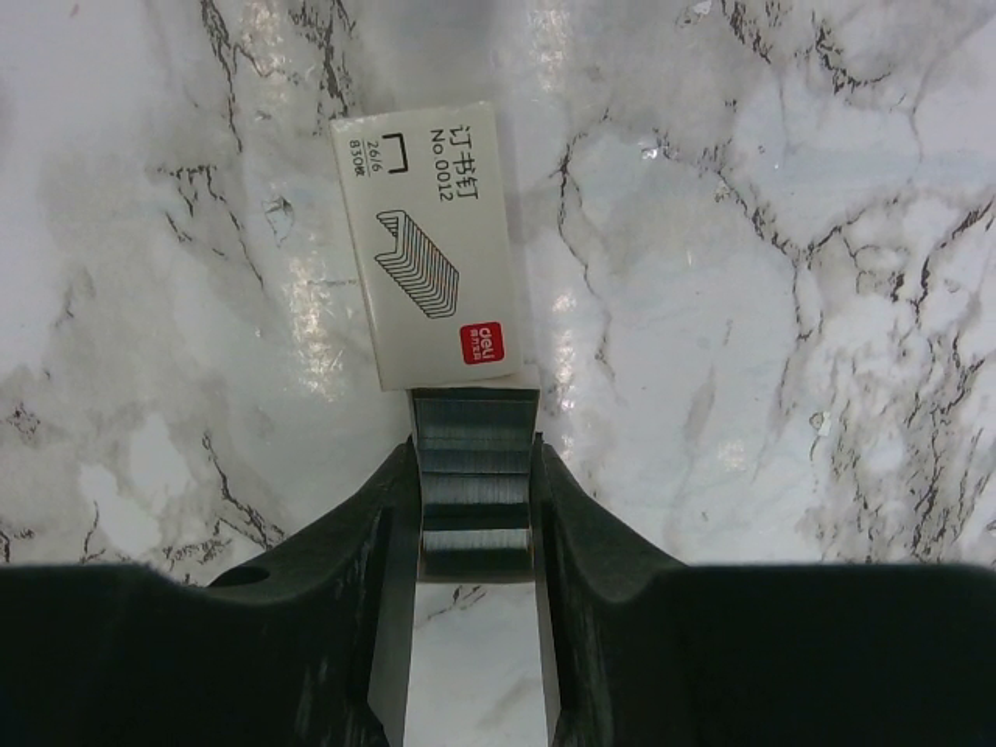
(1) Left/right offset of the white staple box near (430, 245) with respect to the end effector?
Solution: 8 mm left
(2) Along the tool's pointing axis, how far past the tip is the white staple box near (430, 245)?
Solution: 15 mm
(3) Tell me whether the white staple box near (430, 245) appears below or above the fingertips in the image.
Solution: above
